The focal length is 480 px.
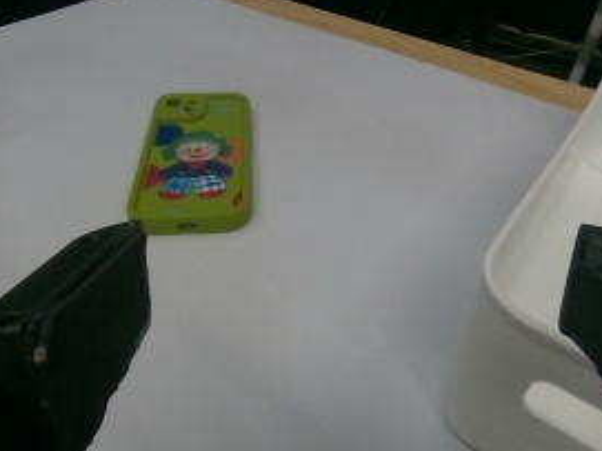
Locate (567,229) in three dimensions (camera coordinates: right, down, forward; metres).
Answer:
(0.163, 0.003, 0.293)

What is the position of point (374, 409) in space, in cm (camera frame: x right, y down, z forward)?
(3.2, 8.1, 21.4)

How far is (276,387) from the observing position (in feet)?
0.728

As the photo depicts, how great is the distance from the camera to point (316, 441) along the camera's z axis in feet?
0.670

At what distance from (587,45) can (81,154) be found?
1642 mm

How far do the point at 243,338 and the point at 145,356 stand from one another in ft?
0.156

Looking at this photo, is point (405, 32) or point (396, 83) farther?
point (405, 32)

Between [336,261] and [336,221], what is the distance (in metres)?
0.034

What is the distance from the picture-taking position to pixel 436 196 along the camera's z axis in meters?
0.317

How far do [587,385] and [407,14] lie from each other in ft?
5.644

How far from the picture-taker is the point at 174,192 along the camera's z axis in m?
0.305

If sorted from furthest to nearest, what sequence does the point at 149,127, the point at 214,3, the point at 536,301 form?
the point at 214,3 → the point at 149,127 → the point at 536,301

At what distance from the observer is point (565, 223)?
0.975ft

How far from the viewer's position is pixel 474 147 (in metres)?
0.358

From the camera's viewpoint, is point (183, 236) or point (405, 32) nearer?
point (183, 236)

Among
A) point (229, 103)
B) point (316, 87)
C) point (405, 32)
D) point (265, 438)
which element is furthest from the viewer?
point (405, 32)

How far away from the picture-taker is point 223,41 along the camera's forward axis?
1.636 feet

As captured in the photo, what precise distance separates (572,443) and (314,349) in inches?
4.53

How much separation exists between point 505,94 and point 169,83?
0.979 ft

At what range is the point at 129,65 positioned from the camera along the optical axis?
45.5 cm

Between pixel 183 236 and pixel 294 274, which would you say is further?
pixel 183 236

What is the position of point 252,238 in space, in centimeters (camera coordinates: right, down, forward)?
(-2.9, 0.8, 29.0)

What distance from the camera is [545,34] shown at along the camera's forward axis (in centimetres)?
201.9
